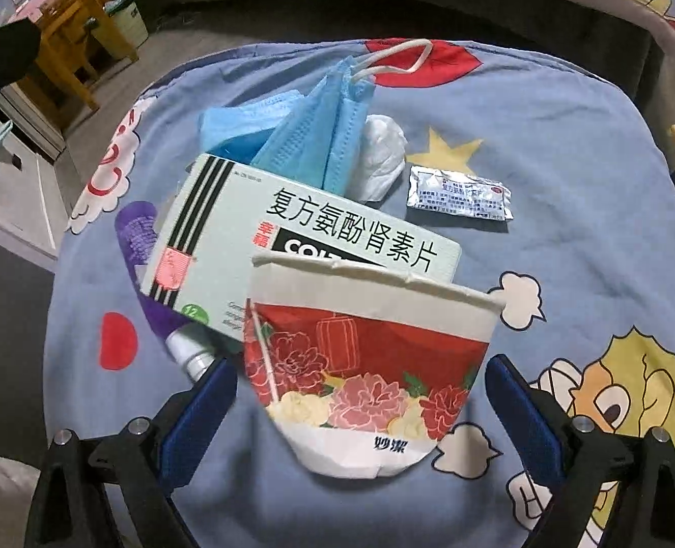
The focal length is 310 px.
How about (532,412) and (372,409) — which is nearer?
(532,412)

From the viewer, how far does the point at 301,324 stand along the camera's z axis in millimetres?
106

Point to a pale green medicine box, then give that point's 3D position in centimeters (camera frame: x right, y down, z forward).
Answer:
(283, 242), at (-2.1, -1.2, 12.3)

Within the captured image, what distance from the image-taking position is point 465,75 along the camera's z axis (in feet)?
0.62

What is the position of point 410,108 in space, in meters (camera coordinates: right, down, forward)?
(0.047, -0.111, 0.184)

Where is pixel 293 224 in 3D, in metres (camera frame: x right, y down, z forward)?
(-0.018, -0.020, 0.125)

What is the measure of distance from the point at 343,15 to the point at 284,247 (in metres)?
0.84

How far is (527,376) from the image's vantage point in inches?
4.93

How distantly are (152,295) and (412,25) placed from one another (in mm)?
805

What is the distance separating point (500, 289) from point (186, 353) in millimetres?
157

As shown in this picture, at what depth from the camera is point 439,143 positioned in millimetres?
174

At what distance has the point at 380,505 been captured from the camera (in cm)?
11.6

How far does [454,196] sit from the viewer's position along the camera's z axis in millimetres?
155

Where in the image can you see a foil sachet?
[459,193]

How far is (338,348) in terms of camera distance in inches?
4.15

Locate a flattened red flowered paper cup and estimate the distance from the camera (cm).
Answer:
[370,375], 10.6 cm

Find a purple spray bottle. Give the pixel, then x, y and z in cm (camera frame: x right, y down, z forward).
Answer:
(141,258), at (-10.6, -0.9, 14.6)

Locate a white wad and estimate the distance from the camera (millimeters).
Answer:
(383, 156), 160 millimeters

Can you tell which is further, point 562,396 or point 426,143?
point 426,143

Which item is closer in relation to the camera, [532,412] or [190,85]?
[532,412]

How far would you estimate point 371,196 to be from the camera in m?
0.16
